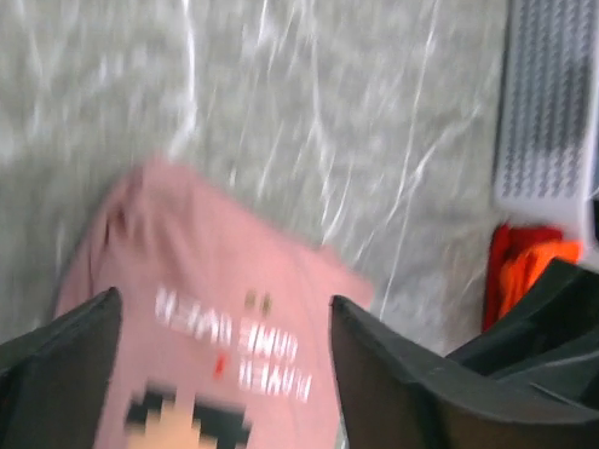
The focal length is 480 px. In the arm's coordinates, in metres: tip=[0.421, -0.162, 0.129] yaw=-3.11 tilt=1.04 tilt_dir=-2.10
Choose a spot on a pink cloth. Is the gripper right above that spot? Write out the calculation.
Pink cloth: at (218, 426)
Going straight down, the gripper lands at: (81, 272)
Gap right in the image ≈ 0.062 m
Gap up in the image ≈ -0.085 m
Image right, in the arm's axes = (cos(yaw), sin(yaw)) = (cos(-3.11), sin(-3.11)) = (-1.000, -0.032)
Image up, in the arm's axes = (-sin(yaw), cos(yaw)) = (0.032, -1.000)
Move = gap right × image right + gap up × image up = 0.062 × (-1.000, -0.032) + (-0.085) × (0.032, -1.000) = (-0.065, 0.083) m
Target = tip + move = (0.421, -0.162) + (-0.065, 0.083) = (0.356, -0.079) m
Distance to move = √((-0.065)² + 0.083²) = 0.105 m
Lined up (within 0.02 m)? 0.105 ≥ 0.02, so no
